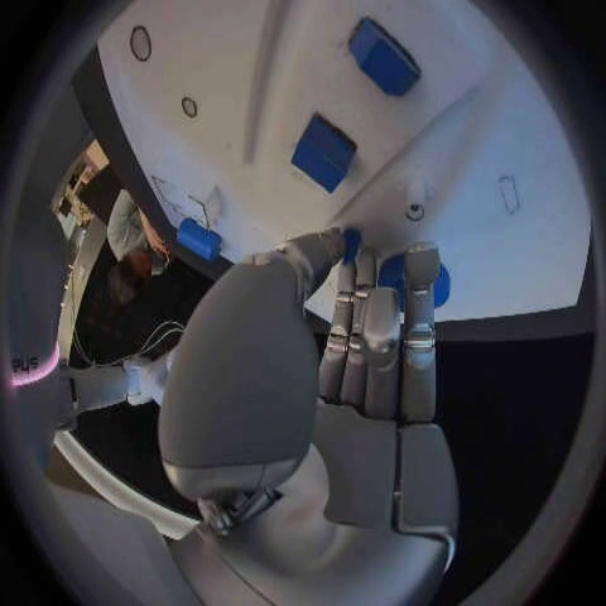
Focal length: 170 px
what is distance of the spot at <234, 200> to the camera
Depth: 145 mm.
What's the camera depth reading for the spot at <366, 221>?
I'd say 110 mm.
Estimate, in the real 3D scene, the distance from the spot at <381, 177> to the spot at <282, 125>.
Close to 58 mm.
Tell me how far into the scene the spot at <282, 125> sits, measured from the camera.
It's 70 mm away.
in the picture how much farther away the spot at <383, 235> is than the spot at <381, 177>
The spot at <383, 235> is 35 mm farther back.
